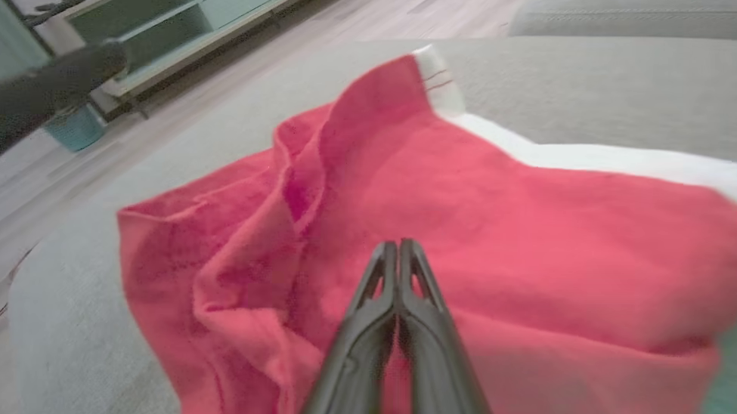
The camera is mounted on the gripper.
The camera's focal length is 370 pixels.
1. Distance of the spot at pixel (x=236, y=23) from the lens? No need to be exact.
2006 mm.
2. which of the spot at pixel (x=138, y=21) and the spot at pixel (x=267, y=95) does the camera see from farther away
The spot at pixel (x=138, y=21).
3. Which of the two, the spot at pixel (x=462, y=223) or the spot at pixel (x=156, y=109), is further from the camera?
The spot at pixel (x=156, y=109).
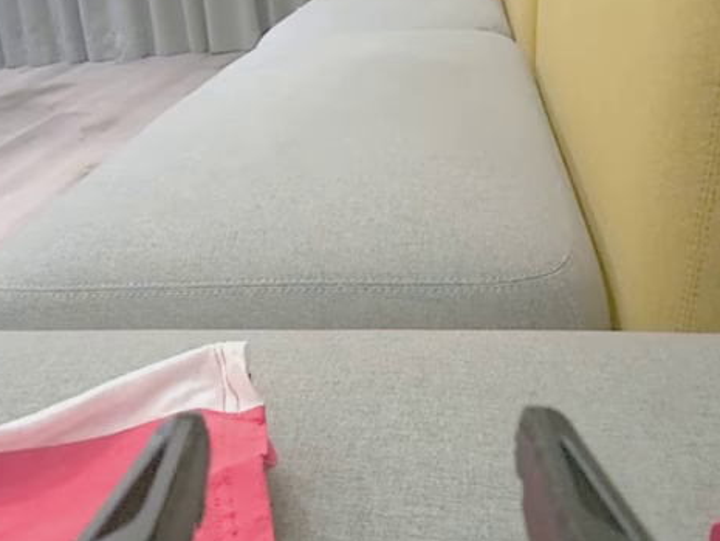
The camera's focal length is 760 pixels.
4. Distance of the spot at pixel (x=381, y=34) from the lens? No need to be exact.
1452 mm.
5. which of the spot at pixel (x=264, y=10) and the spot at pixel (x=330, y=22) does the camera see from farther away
The spot at pixel (x=264, y=10).
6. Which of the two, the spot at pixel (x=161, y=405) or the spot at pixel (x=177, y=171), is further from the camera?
The spot at pixel (x=177, y=171).
